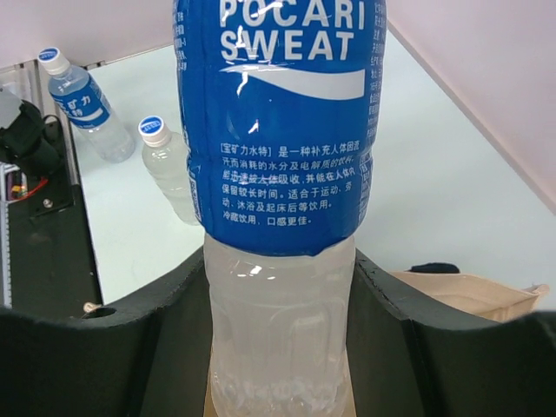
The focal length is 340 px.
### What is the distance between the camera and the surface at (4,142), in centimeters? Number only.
49.0

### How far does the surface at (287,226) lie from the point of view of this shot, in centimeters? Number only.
9.5

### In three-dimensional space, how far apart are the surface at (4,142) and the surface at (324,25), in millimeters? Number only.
587

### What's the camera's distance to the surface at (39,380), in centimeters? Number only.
4.3

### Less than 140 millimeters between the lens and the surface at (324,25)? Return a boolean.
true

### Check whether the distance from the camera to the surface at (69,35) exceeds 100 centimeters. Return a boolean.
false

